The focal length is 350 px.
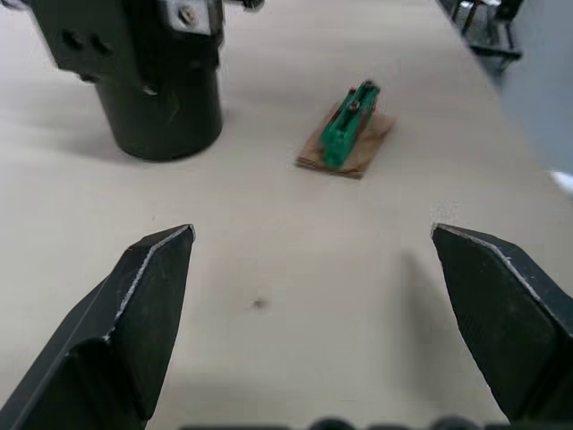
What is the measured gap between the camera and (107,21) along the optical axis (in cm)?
10.4

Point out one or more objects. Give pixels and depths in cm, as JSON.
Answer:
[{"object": "small green-and-brown block", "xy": [344, 134], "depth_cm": 14.0}]

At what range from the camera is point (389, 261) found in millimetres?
113

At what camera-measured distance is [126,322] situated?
0.06 metres

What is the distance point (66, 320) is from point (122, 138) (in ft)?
0.34

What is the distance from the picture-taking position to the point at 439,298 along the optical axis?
10.4cm

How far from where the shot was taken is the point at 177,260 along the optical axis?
87 millimetres

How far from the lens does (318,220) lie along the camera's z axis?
125mm

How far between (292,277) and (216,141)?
7.9cm

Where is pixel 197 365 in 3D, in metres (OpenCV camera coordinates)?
(-0.022, 0.038, 0.088)

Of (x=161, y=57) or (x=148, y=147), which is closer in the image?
(x=161, y=57)

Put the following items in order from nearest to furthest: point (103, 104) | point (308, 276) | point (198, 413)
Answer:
1. point (198, 413)
2. point (308, 276)
3. point (103, 104)

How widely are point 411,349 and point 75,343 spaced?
0.252ft

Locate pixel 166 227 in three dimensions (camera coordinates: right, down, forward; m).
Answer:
(-0.040, 0.005, 0.120)

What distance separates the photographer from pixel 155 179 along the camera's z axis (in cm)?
13.9

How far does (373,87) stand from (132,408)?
0.15m

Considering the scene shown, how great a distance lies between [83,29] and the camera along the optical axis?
0.11 metres

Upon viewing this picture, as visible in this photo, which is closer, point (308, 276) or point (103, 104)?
point (308, 276)
